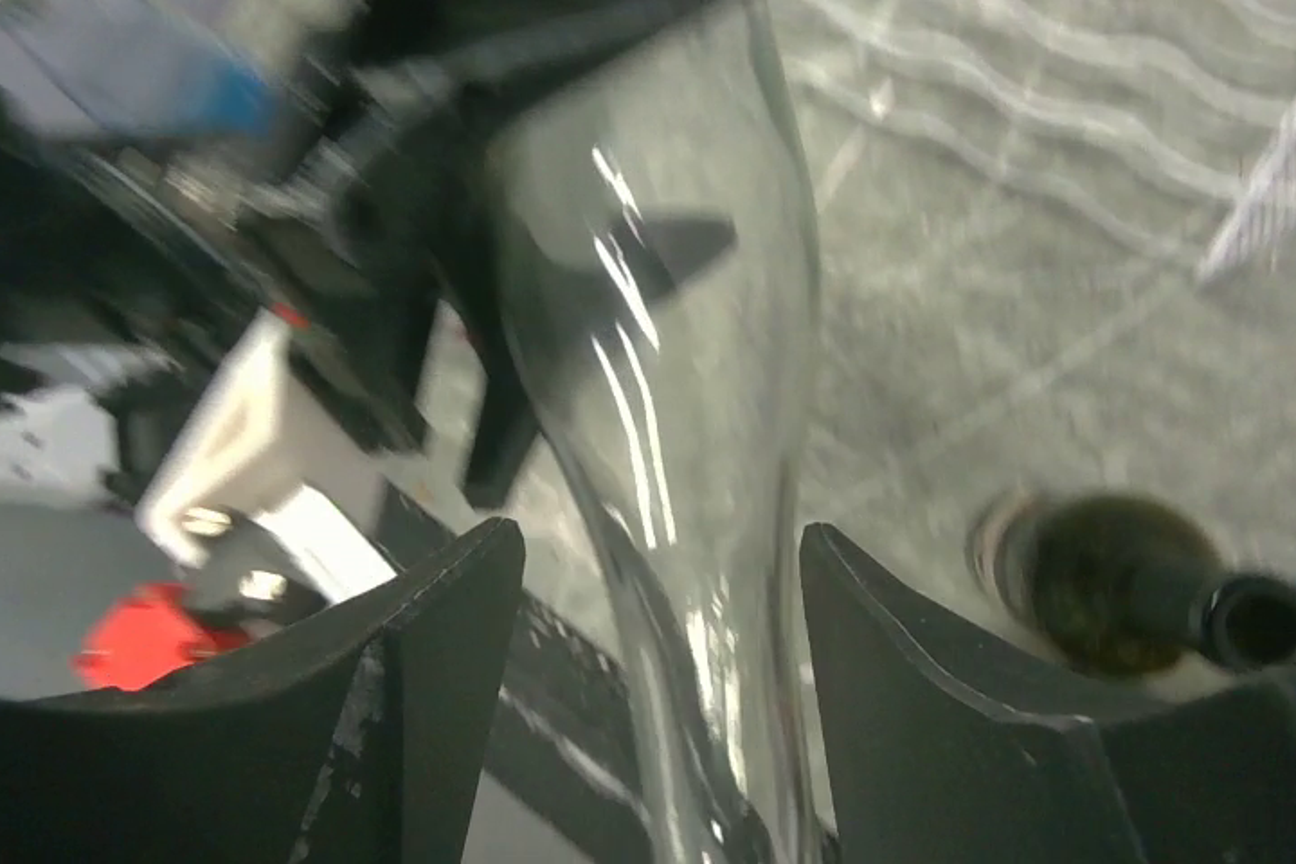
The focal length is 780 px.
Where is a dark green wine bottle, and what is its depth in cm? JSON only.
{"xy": [1102, 567], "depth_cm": 28.8}
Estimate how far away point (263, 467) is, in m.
0.160
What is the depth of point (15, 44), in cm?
31.4
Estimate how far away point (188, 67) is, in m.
0.355
